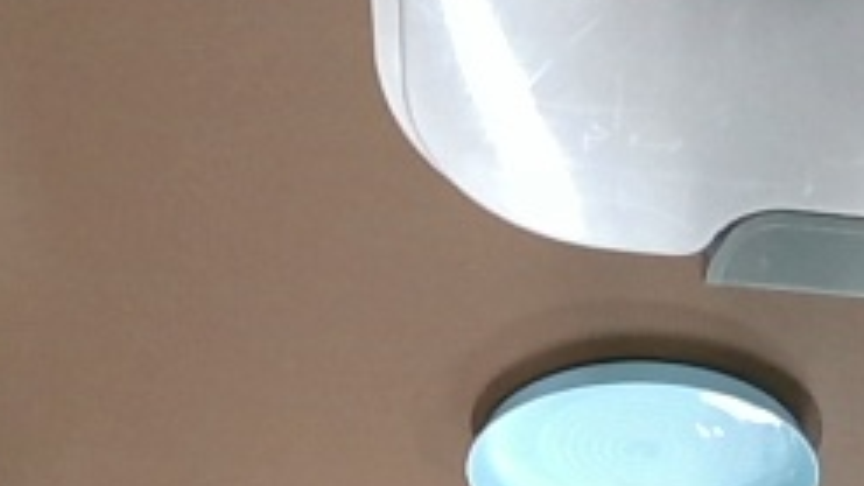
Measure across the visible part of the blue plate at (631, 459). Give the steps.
Actual size ≈ 17.9 cm
Opposite edges: (470, 461), (816, 461)
Size in pixels = 816 - 470 = 346 px
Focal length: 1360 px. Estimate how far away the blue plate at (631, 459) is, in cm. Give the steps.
Distance = focal length * actual size / size in pixels = 1360 * 17.9 / 346 = 70.4 cm
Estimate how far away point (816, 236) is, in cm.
34.4
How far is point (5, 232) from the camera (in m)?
0.586
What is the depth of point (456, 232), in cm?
58.2
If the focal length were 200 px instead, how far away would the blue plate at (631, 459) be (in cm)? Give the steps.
Distance = focal length * actual size / size in pixels = 200 * 17.9 / 346 = 10.3 cm
